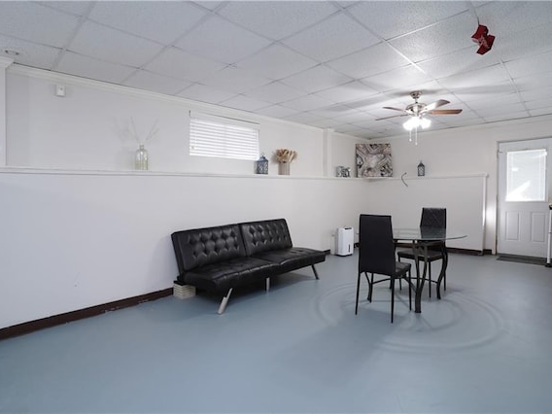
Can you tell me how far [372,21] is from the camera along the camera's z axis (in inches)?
95.0

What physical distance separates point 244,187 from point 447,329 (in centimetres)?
319

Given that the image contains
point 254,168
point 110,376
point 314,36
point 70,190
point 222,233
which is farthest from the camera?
point 254,168

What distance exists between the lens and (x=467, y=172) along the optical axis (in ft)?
20.9

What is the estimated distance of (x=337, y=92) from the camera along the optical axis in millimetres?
4105

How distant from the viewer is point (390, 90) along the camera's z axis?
4.02 m

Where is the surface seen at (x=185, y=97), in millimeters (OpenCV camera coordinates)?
(-1215, -1463, 4223)

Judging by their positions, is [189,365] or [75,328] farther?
[75,328]

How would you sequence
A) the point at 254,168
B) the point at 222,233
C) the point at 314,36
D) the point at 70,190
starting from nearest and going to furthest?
the point at 314,36, the point at 70,190, the point at 222,233, the point at 254,168

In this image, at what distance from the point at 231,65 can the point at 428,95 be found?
2684 millimetres

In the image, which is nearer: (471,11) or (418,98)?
(471,11)

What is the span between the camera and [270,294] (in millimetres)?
3940

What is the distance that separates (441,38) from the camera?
2664mm

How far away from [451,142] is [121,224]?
20.8ft

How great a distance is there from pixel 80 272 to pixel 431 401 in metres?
3.29

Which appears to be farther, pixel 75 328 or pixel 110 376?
pixel 75 328

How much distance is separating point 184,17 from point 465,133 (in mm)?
6048

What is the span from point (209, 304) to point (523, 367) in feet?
9.40

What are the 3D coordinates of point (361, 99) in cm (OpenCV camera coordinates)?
(119, -150, 441)

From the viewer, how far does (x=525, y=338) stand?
2.69 m

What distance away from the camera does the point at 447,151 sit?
6605 mm

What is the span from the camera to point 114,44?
8.86ft

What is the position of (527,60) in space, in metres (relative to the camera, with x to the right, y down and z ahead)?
(2.50, -1.46, 3.14)
